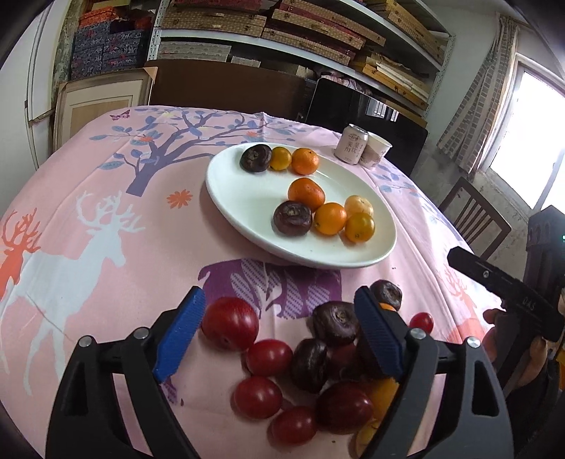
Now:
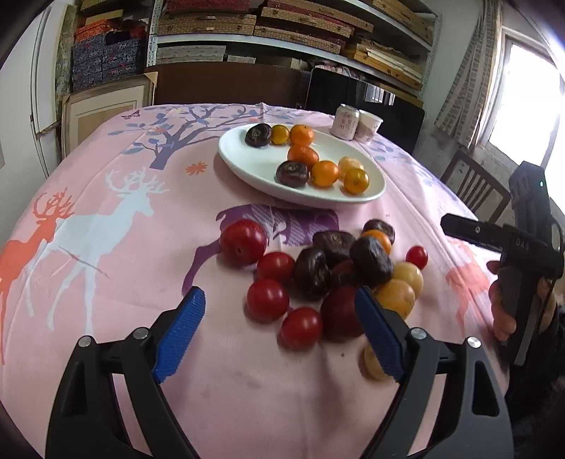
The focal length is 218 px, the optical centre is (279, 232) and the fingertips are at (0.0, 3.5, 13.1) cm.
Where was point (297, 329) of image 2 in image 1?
[290, 429]
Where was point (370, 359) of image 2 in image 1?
[361, 438]
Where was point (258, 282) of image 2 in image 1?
[247, 378]
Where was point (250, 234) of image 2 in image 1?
[238, 320]
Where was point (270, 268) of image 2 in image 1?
[262, 360]
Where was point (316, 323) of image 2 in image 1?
[310, 422]
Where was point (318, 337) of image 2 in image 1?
[311, 436]
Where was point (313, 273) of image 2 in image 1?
[312, 371]
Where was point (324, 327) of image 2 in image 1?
[317, 417]
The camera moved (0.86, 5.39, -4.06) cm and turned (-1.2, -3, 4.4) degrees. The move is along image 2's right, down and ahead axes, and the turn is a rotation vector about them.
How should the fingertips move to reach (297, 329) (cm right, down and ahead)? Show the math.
Same point in image 1: (290, 429)
Lens distortion: too large to triangulate
Depth ≈ 12.7 cm
Right of the camera ≈ 1.2 cm
Down from the camera ≈ 6.1 cm
From the fingertips = (right, down, depth) - fingertips = (1.2, 6.1, 12.7) - (0.0, 3.5, 13.1) = (1.2, 2.6, -0.4) cm
Between the fingers? no
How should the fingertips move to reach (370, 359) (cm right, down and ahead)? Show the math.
Same point in image 1: (361, 438)
Lens distortion: too large to triangulate
Depth ≈ 12.4 cm
Right of the camera ≈ 6.4 cm
Down from the camera ≈ 8.9 cm
From the fingertips = (right, down, depth) - fingertips = (6.4, 8.9, 12.4) - (0.0, 3.5, 13.1) = (6.4, 5.4, -0.7) cm
Between the fingers? no
